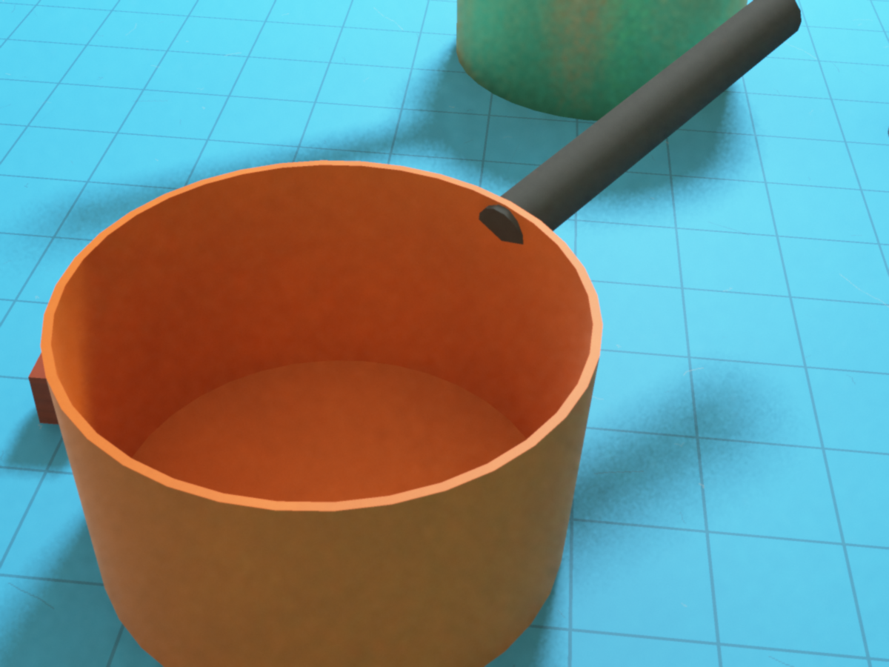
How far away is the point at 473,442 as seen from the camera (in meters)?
0.452

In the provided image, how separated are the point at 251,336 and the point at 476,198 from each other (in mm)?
110

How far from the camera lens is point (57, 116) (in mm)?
639

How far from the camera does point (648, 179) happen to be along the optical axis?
0.609 meters

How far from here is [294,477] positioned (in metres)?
0.435

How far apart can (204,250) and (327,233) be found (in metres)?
0.047

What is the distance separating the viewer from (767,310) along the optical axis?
0.528 metres

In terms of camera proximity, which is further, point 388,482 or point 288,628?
point 388,482

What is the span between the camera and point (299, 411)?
0.462 meters

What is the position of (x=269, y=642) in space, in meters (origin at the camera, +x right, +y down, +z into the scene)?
(-0.050, 0.088, 0.341)

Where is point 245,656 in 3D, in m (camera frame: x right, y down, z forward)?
(-0.058, 0.094, 0.348)

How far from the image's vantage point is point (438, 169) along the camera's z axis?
610 mm

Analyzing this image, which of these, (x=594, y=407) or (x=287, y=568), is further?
(x=594, y=407)

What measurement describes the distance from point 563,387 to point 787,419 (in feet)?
0.378

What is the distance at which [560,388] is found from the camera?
415mm

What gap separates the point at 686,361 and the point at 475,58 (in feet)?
0.848

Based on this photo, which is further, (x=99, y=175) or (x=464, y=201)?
(x=99, y=175)

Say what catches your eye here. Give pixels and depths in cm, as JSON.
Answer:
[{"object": "pot", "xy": [349, 393], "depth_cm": 47.1}]
